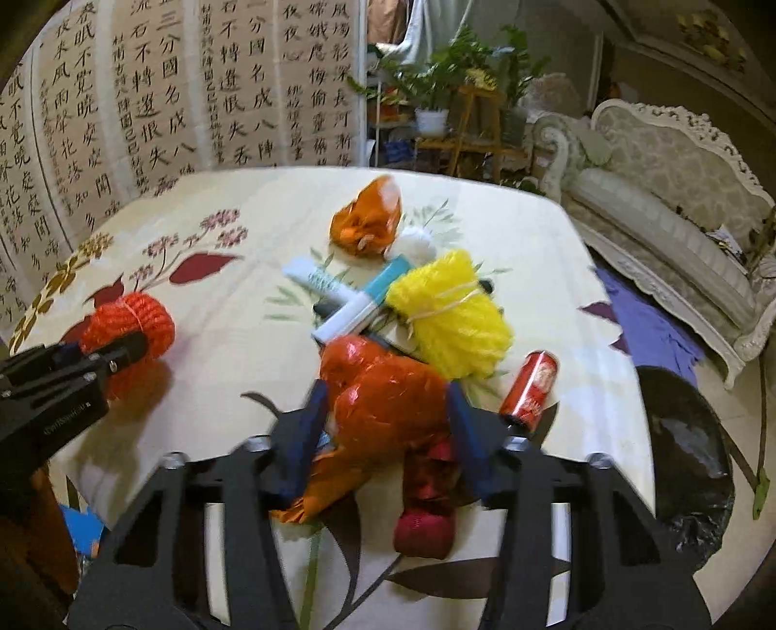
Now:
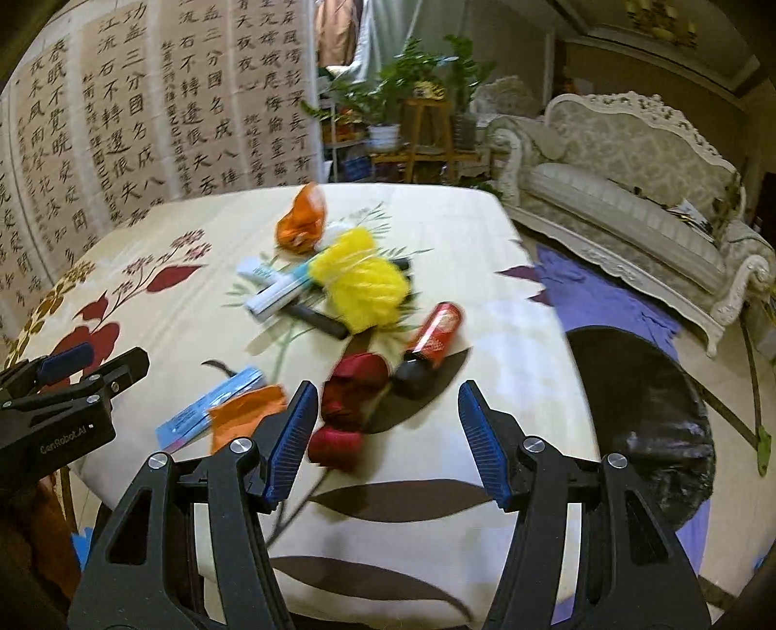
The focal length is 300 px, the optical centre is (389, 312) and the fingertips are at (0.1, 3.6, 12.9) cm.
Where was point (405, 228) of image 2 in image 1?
[479, 239]
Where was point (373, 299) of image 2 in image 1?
[478, 351]
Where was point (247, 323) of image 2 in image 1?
[298, 346]
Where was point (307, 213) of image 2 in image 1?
[377, 213]
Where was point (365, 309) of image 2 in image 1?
[462, 359]
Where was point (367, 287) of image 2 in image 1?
[472, 335]
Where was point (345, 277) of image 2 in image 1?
[443, 317]
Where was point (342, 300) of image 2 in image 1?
[432, 341]
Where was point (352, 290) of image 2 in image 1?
[451, 334]
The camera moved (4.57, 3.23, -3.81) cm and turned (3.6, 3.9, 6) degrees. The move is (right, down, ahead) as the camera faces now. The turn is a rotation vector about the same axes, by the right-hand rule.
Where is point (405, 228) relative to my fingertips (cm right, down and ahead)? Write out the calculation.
Match in image 1: (479, 239)
Lens distortion: too large to triangulate
Estimated depth ≈ 34.3 cm
Right of the camera ≈ 1.9 cm
Down from the camera ≈ -9.9 cm
Offset = (right, down, depth) - fingertips = (1.9, -9.9, 34.3) - (0.1, 3.6, 12.9) = (1.8, -13.5, 21.4) cm
Is that point where the fingertips would close? no
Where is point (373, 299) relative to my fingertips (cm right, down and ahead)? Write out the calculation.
Match in image 1: (478, 351)
Lens distortion: small
Corrected for the turn = (478, 351) rotated by (-3.6, -3.9, -6) degrees = (461, 361)
Parallax in x = 461 - 373 = 88 px
Pixels from centre = 461 - 389 = 72 px
Depth = (focal length * move right - pixels from centre * move ahead) / parallax = (300 * 4.57 - 72 * (-3.81)) / 88 = (1371 - (-274.32)) / 88 = 1645.32 / 88 = 18.7 cm
Right of the camera = (x - centre x) * depth / focal length = (373 - 389) * 18.7 / 300 = -1.0 cm
Down from the camera = (y - centre y) * depth / focal length = (299 - 312) * 18.7 / 300 = -0.8 cm
Offset = (right, down, depth) - fingertips = (-1.0, -0.8, 18.7) - (0.1, 3.6, 12.9) = (-1.1, -4.4, 5.8) cm
Is that point where the fingertips would close? no
